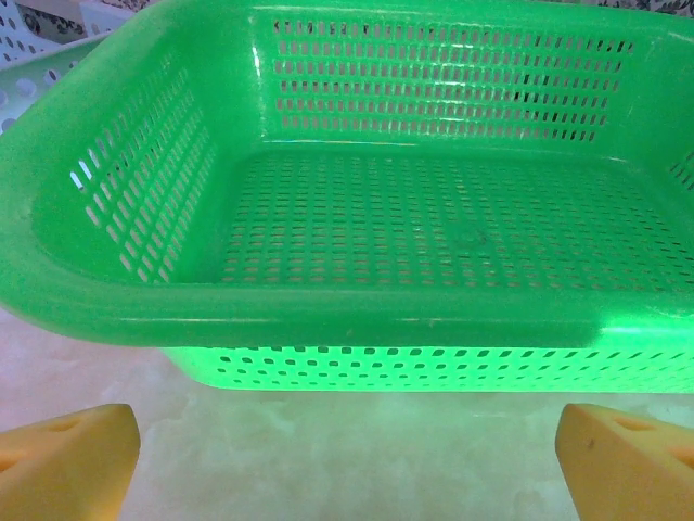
The green basket seen at 326,309 and point 666,131 sit about 31.7 cm from each other.
Point 61,35 and point 143,365 sit about 27.1 cm from each other.
Point 420,383 and point 643,160 sit about 26.7 cm from each other.
Point 662,388 and point 203,266 sit about 21.7 cm from each other.
Of point 662,388 and the green basket seen at 326,309, the one with the larger depth is point 662,388.
Of point 420,383 and point 203,266, the shallower in depth is point 420,383.
Looking through the camera, point 643,160 is about 30.7 cm away.
The estimated depth of point 666,131 from the camera is 29.3 cm.
